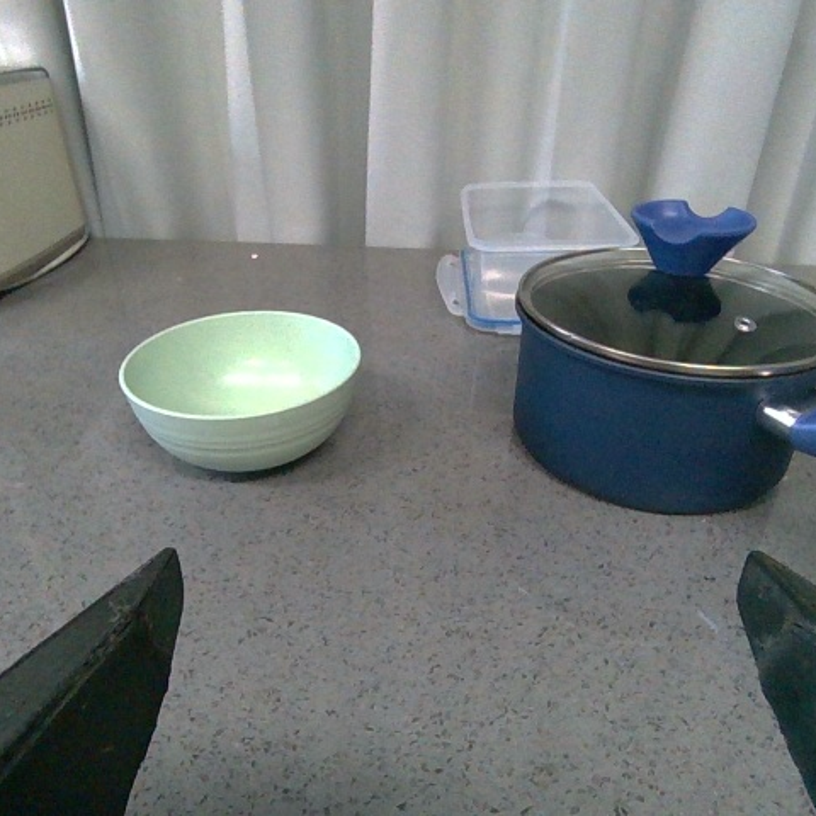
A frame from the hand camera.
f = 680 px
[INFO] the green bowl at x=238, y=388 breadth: 12.0 centimetres
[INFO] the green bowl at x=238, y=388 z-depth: 42.8 centimetres
